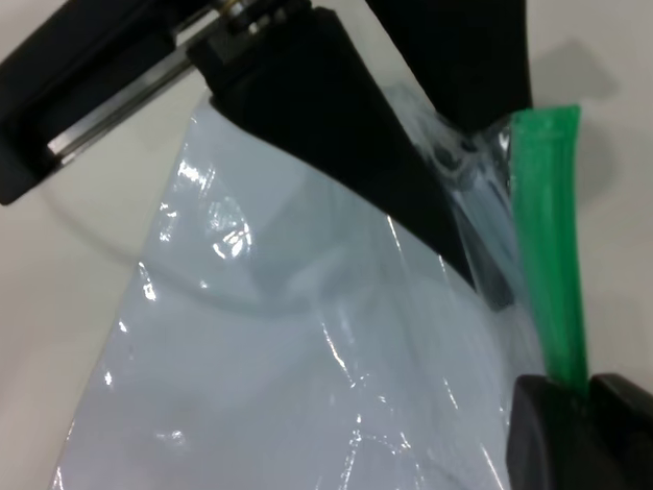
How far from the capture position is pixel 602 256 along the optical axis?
0.222 m

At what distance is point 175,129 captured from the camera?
28.7cm

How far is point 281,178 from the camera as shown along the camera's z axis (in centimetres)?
26.4

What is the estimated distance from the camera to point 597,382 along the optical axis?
12.2 cm

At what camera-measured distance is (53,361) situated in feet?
0.902

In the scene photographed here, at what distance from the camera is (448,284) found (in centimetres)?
22.1

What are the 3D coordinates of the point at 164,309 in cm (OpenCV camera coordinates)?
(-6.8, 2.7, 26.6)

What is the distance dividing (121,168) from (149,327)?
76mm

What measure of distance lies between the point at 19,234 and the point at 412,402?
0.199 metres

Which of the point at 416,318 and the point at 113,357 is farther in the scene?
the point at 113,357

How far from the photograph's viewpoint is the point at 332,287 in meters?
0.235

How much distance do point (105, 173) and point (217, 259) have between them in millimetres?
74

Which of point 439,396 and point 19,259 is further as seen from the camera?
point 19,259

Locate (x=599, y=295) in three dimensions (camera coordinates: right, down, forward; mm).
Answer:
(93, 17, 220)

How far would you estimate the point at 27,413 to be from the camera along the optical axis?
0.272 meters

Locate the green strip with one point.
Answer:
(550,255)

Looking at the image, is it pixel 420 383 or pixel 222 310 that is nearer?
pixel 420 383

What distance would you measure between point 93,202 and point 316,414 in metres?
0.145
